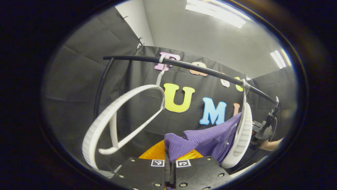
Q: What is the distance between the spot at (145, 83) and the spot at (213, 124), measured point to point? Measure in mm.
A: Close to 881 millimeters.
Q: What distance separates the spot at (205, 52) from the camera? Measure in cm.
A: The camera is 222.5 centimeters from the spot at (205, 52).
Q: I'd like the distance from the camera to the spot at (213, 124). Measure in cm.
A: Estimated at 75.9 centimeters.
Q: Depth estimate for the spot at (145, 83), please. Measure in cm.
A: 87.4 centimeters.
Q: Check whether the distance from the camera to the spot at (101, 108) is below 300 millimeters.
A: Nope
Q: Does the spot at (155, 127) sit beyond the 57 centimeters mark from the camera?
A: Yep
